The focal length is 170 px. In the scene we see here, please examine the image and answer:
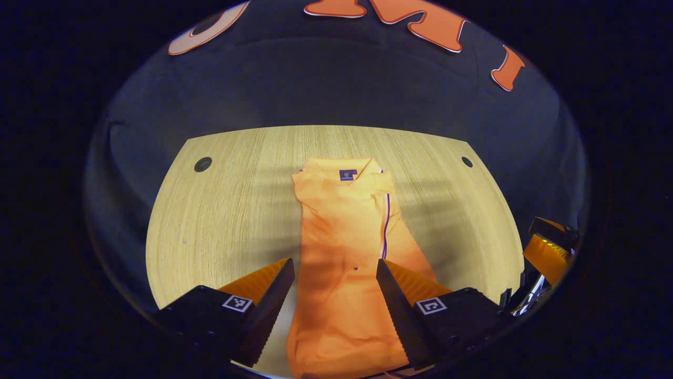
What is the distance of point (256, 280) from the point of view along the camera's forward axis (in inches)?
3.91

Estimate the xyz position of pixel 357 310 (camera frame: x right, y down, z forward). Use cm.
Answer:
(3.3, 21.1, 20.5)

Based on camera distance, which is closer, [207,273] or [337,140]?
[207,273]

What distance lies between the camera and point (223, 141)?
1.366 ft

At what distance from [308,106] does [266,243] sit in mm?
392

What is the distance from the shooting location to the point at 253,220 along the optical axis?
0.957 ft

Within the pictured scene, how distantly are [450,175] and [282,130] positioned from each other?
52.1 cm

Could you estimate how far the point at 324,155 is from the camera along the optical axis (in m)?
0.411

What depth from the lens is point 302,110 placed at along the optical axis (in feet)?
1.324

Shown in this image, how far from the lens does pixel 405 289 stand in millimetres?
91

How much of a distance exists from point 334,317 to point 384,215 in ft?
0.744

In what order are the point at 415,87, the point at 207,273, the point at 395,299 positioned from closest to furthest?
the point at 395,299, the point at 207,273, the point at 415,87

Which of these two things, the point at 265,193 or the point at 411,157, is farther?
the point at 411,157

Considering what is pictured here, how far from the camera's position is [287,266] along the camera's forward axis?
0.138 m

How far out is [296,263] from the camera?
0.253 m

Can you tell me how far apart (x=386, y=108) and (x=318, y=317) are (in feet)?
1.870

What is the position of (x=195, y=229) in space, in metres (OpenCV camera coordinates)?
(-0.305, 0.087, 0.260)
